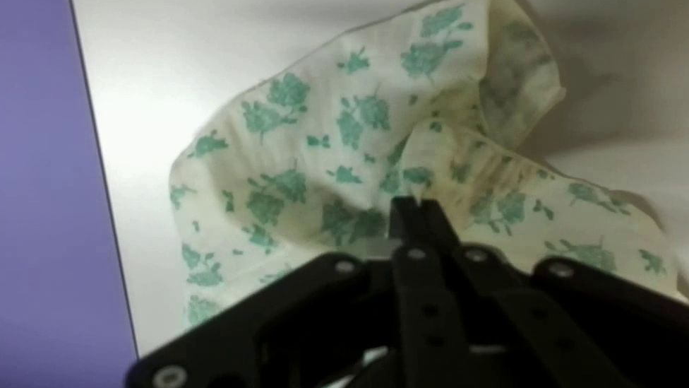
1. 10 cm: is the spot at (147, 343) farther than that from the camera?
yes
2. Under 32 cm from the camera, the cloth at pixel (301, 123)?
yes
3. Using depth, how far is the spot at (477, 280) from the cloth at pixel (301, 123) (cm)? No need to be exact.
roughly 10 cm
